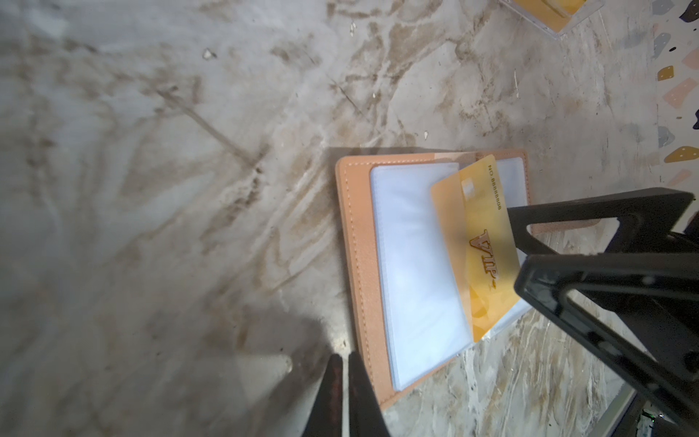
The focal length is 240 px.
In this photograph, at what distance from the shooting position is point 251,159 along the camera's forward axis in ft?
0.287

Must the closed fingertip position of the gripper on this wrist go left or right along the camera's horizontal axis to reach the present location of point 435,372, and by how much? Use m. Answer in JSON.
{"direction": "right", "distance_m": 0.046}

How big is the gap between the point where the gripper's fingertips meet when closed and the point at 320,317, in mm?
20

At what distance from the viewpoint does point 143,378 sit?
7.2 cm

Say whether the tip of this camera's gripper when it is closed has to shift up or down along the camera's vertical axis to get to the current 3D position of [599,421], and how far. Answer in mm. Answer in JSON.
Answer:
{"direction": "down", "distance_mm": 144}

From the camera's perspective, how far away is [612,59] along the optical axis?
300 mm

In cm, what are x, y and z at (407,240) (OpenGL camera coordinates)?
(2.9, -0.6, -11.2)

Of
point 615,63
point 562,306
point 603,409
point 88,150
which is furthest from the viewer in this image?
point 615,63

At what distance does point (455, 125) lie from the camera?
0.146m

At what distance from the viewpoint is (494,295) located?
133 millimetres

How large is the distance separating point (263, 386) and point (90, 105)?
0.316 feet

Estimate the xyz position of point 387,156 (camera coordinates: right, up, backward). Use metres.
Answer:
(0.019, 0.029, -0.110)

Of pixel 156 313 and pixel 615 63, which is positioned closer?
pixel 156 313

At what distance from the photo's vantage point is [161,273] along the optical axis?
0.244 feet

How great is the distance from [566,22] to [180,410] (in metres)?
0.345

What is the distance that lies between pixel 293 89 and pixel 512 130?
16.6cm

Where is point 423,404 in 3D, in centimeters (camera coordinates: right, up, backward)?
(4.1, -8.7, -12.9)

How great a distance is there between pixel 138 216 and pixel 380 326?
0.308ft

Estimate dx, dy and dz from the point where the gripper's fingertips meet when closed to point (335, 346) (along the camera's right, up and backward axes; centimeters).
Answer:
(-0.4, 0.4, -0.8)

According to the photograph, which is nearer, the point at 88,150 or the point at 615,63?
the point at 88,150

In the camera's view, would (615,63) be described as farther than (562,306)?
Yes

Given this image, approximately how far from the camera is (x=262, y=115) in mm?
90

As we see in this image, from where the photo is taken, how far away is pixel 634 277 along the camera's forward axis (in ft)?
0.258

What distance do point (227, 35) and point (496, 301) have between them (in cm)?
16.5

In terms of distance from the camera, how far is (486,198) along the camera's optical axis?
13.3 centimetres

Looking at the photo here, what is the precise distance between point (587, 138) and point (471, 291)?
0.252 m

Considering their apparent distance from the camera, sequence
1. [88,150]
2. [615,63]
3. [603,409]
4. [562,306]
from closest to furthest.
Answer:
[88,150], [562,306], [603,409], [615,63]
